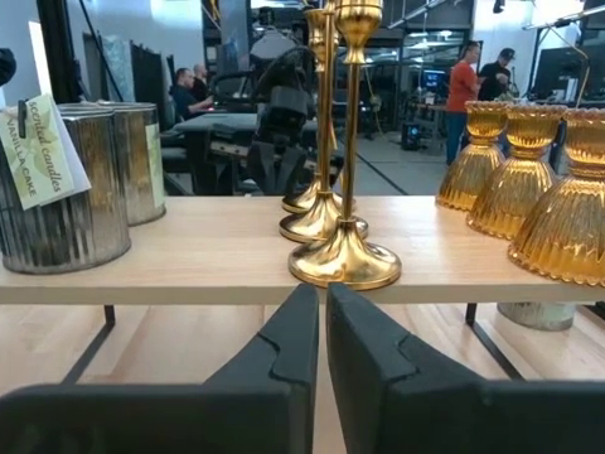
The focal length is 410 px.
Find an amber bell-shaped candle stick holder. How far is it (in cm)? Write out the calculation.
Location: (577, 241)
Opposite edges: (575, 282), (583, 109)
Size in the image = sqrt((583 - 575)^2 + (282 - 109)^2) = 173 px
True size: about 9.7 cm
Distance = focal length * true size / size in the image = 410 * 9.7 / 173 = 23.0 cm
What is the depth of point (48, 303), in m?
0.23
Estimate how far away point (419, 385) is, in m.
0.06
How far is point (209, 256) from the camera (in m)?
0.27
